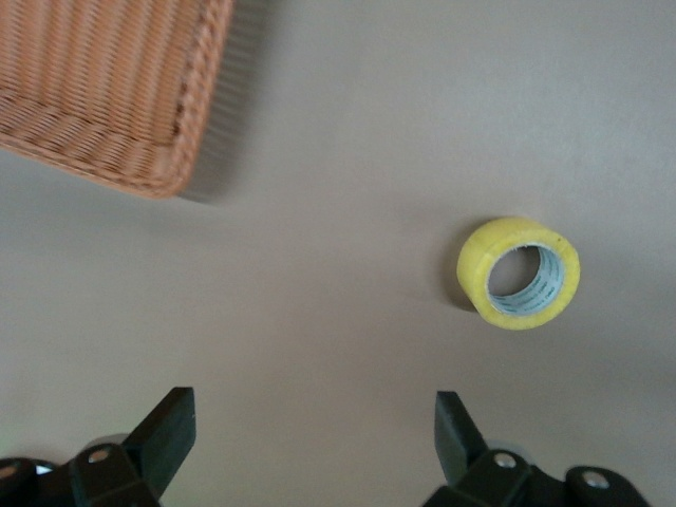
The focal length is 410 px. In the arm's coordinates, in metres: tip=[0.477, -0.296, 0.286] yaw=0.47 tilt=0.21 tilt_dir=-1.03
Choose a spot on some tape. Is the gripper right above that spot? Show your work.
Tape: pixel (526, 308)
Where the gripper would land: (327, 237)
Gap right in the picture: about 0.211 m
Gap up in the picture: about -0.073 m
Picture right, in the arm's axes = (cos(yaw), sin(yaw)) = (cos(0.47), sin(0.47)) = (0.892, 0.453)
Picture up, in the arm's axes = (-sin(yaw), cos(yaw)) = (-0.453, 0.892)
Move = gap right * picture right + gap up * picture up = 0.211 * (0.892, 0.453) + (-0.073) * (-0.453, 0.892) = (0.221, 0.030) m
Target = tip + move = (0.477, -0.296) + (0.221, 0.030) = (0.698, -0.266) m
Distance to move = sqrt(0.221^2 + 0.030^2) = 0.223 m
Lined up (within 0.02 m)? 0.223 >= 0.02, so no
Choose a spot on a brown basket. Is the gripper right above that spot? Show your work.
Brown basket: pixel (107, 79)
Where the gripper would land: (327, 237)
Gap right in the picture: about -0.202 m
Gap up in the picture: about 0.159 m
Picture right, in the arm's axes = (cos(yaw), sin(yaw)) = (cos(0.47), sin(0.47)) = (0.892, 0.453)
Picture up, in the arm's axes = (-sin(yaw), cos(yaw)) = (-0.453, 0.892)
Move = gap right * picture right + gap up * picture up = -0.202 * (0.892, 0.453) + 0.159 * (-0.453, 0.892) = (-0.252, 0.050) m
Target = tip + move = (0.477, -0.296) + (-0.252, 0.050) = (0.225, -0.246) m
Distance to move = sqrt((-0.252)^2 + 0.050^2) = 0.257 m
Lined up (within 0.02 m)? 0.257 >= 0.02, so no
